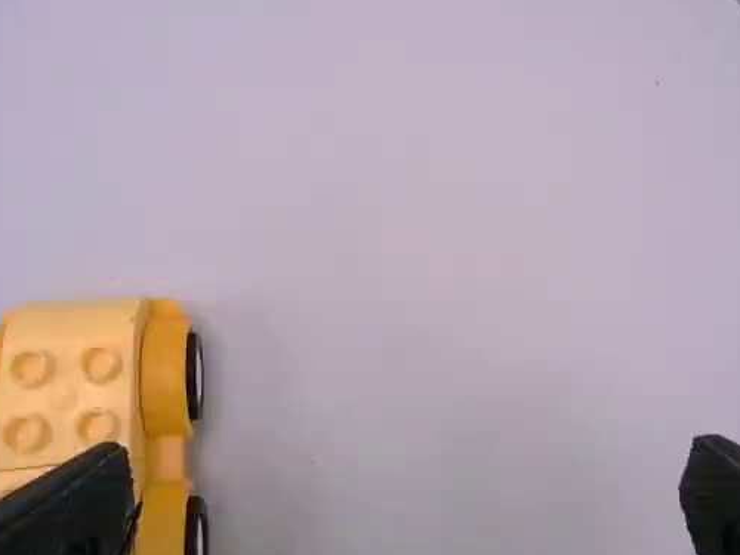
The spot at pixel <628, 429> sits 8.3 inches from the camera.
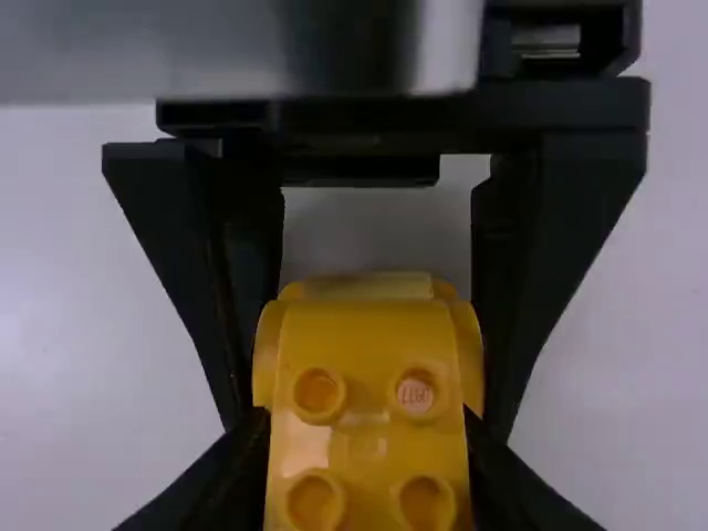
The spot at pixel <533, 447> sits 4.7 inches from the camera.
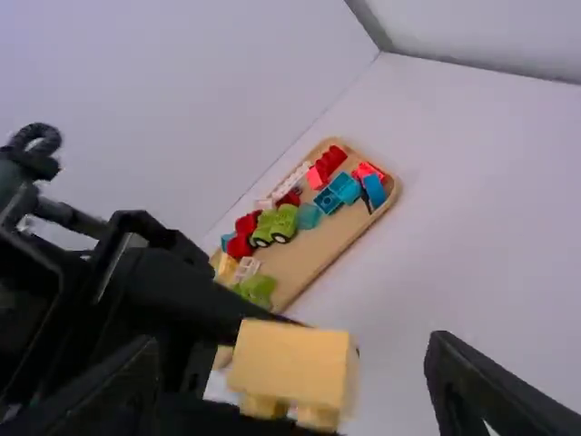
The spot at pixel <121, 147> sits 27.0 inches from the camera.
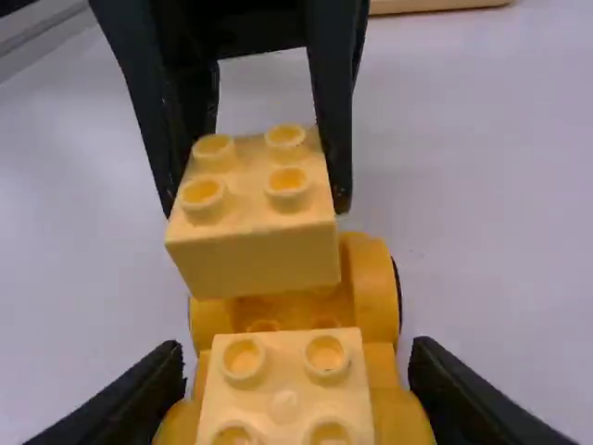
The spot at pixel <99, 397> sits 2.5 inches from the camera.
